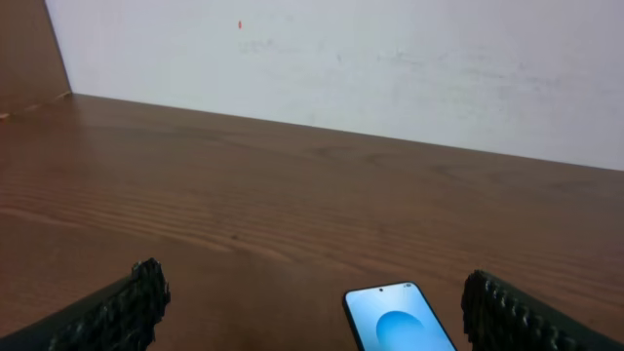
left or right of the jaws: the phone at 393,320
Right, no doubt.

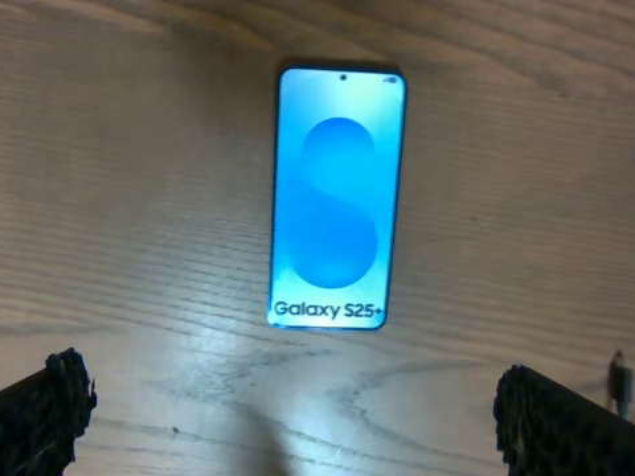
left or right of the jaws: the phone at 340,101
Right, no doubt.

